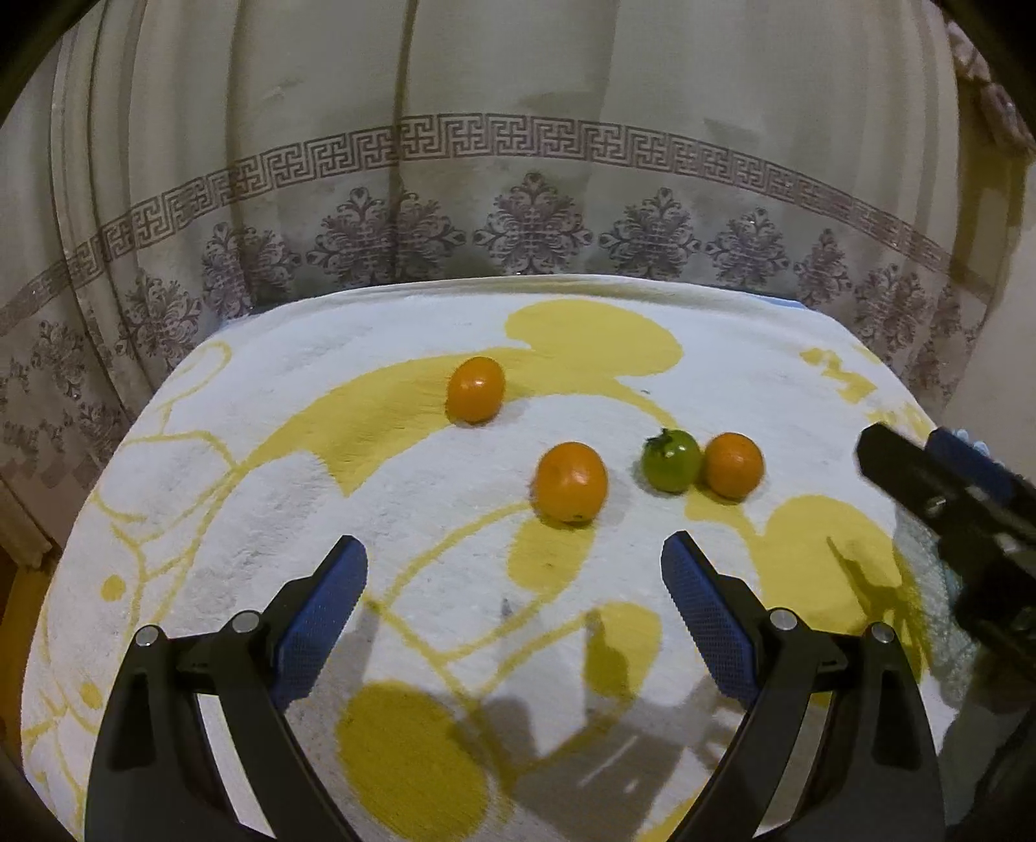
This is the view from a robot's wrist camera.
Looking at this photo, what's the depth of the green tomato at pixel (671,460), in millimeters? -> Approximately 202 millimeters.
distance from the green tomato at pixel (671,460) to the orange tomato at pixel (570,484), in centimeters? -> Best guess: 6.0 centimeters.
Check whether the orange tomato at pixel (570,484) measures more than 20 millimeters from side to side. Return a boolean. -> True
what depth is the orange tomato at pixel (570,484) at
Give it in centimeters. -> Maybe 18.7 centimeters.
